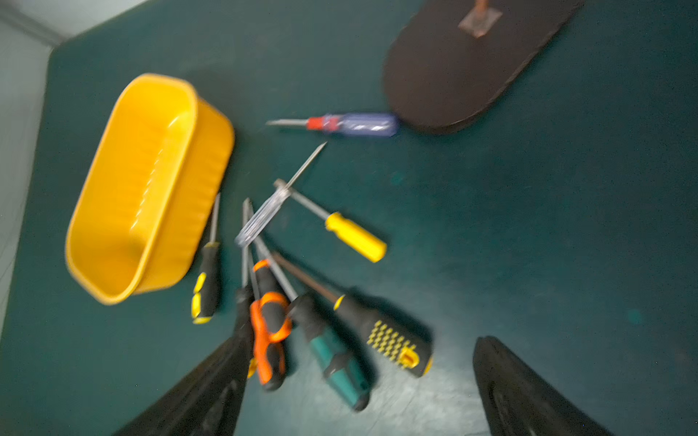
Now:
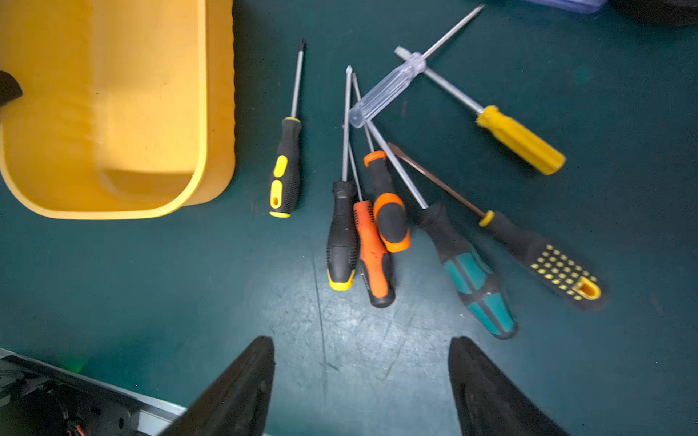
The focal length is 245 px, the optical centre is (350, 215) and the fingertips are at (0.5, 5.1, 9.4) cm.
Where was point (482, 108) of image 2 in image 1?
[328, 216]
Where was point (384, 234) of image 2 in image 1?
[266, 328]
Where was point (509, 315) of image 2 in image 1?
[355, 388]
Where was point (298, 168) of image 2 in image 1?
[216, 279]
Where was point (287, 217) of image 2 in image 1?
[208, 320]
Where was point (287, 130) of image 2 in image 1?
[206, 253]
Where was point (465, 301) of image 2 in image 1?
[324, 379]
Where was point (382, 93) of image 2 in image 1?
[258, 218]
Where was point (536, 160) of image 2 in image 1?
[363, 252]
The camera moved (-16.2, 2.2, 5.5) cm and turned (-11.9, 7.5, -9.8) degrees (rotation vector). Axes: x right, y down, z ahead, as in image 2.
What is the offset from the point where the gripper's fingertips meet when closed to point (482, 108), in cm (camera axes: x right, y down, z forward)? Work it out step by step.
Same point in image 1: (328, 216)
Lens distortion: small
With the camera's turn undone = (328, 216) rotated by (11.9, -7.5, 9.8) degrees = (299, 157)
Parallax in x = 299 - 482 = -183 px
Pixels from centre = 299 - 350 = -51 px
Depth = (focal length * move right - pixels from centre * move ahead) / parallax = (245 * (-16.2) - (-51) * 5.5) / (-183) = (-3969 - (-280.5)) / (-183) = -3688.5 / (-183) = 20.2 cm
Right of the camera ~ 10.9 cm
Down from the camera ~ -8.2 cm
Offset = (right, down, depth) - fingertips = (10.9, -8.2, 20.2) - (0.5, 5.1, 9.4) = (10.4, -13.3, 10.8) cm
Between the fingers? no
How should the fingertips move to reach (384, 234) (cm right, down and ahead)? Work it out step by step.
Same point in image 1: (266, 328)
Lens distortion: small
With the camera's turn undone = (266, 328) rotated by (11.9, -7.5, 9.8) degrees = (221, 258)
Parallax in x = 221 - 384 = -163 px
Pixels from centre = 221 - 350 = -129 px
Depth = (focal length * move right - pixels from centre * move ahead) / parallax = (245 * (-16.2) - (-129) * 5.5) / (-163) = (-3969 - (-709.5)) / (-163) = -3259.5 / (-163) = 20.0 cm
Right of the camera = (x - centre x) * depth / focal length = (384 - 350) * 20.0 / 245 = 2.8 cm
Down from the camera = (y - centre y) * depth / focal length = (234 - 215) * 20.0 / 245 = 1.6 cm
Offset = (right, down, depth) - fingertips = (2.8, 1.6, 20.0) - (0.5, 5.1, 9.4) = (2.3, -3.5, 10.6) cm
Between the fingers? no
